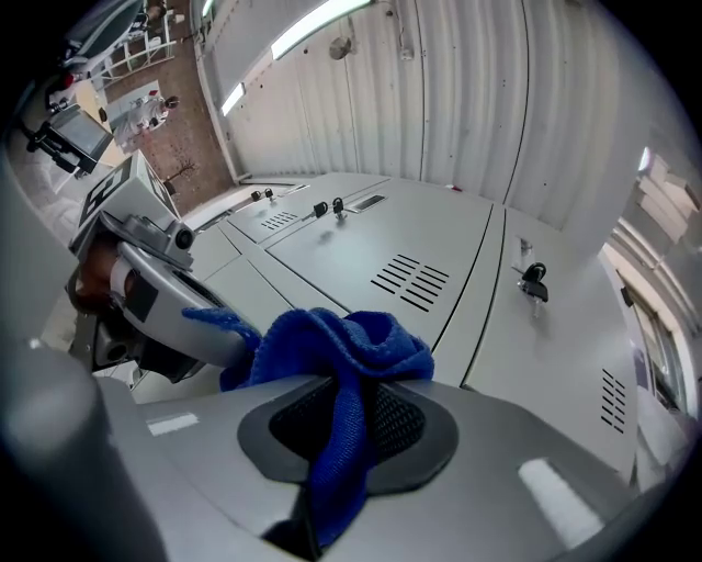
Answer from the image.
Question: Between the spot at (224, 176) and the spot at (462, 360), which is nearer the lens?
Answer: the spot at (462, 360)

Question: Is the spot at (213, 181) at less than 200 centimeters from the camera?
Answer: no

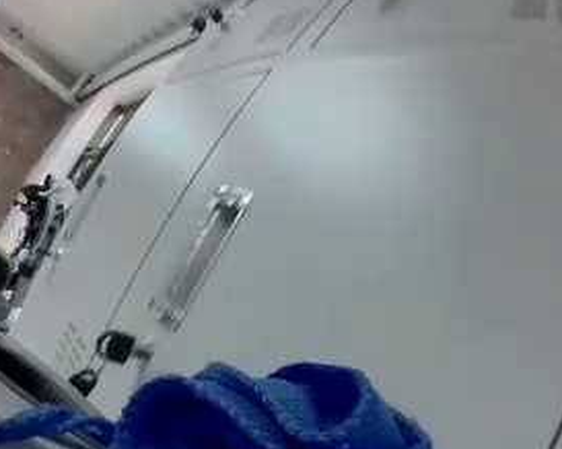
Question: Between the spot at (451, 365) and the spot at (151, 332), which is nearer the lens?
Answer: the spot at (451, 365)

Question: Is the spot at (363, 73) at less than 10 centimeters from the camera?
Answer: no

